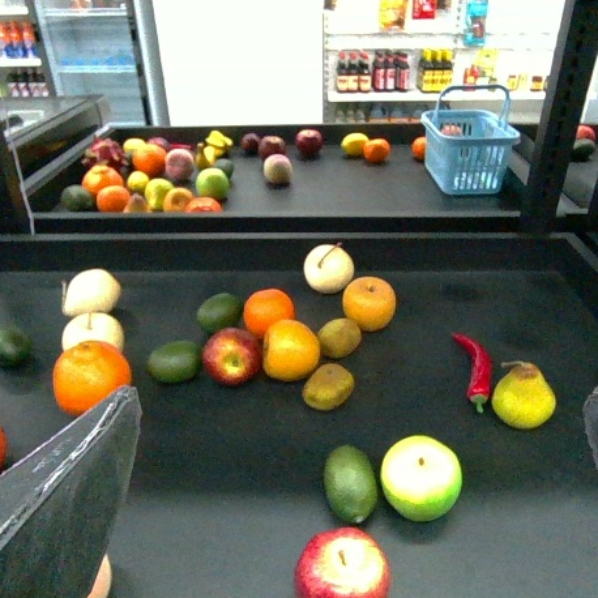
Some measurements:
Input: What is the Euclidean distance from the gripper fingertips to the red apple near 344,564, in millimetres? Leave out the unit.
Output: 400
